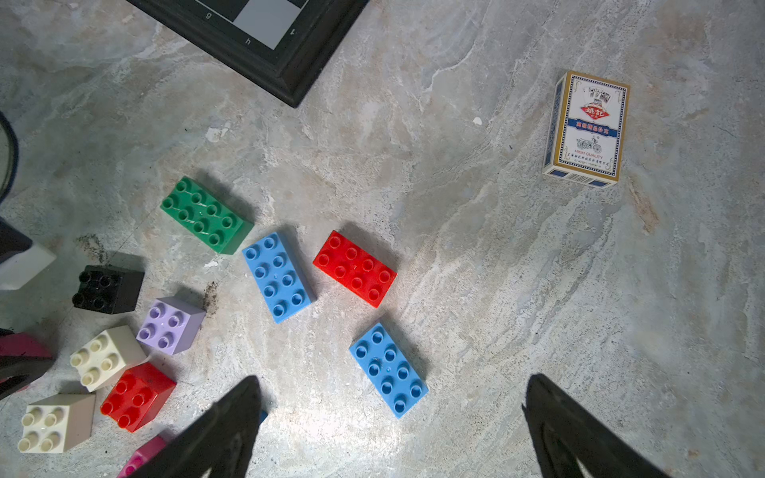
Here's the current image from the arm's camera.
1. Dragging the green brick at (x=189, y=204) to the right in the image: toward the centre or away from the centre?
Toward the centre
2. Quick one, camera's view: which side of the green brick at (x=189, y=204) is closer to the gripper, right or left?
Right
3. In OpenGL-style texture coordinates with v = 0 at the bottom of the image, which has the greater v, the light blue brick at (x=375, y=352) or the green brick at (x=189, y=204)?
The green brick
